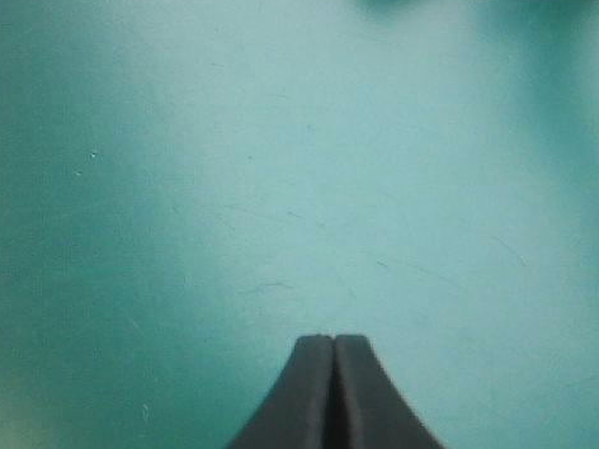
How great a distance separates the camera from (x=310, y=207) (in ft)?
1.209

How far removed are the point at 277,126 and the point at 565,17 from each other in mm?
208

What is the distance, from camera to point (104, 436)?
13.09 inches

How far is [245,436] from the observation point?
83mm

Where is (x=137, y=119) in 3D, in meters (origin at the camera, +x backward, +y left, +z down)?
(-0.375, 0.095, -0.062)

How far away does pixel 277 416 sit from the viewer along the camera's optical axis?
87 mm

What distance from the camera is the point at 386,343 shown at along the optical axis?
35.2cm

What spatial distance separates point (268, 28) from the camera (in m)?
0.394

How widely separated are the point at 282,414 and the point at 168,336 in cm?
27.0

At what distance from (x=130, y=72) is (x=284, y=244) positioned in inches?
5.48

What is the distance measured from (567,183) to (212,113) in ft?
0.729

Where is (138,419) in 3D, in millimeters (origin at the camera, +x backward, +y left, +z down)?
(-336, 83, 102)

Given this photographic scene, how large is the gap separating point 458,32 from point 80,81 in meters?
0.237

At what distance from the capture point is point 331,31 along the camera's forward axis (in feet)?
1.301

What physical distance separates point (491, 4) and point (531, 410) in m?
0.257

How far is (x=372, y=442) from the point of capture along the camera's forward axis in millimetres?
80

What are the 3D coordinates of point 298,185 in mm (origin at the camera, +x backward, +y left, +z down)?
(-371, 0, -23)

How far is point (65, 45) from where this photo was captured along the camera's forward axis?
15.06 inches
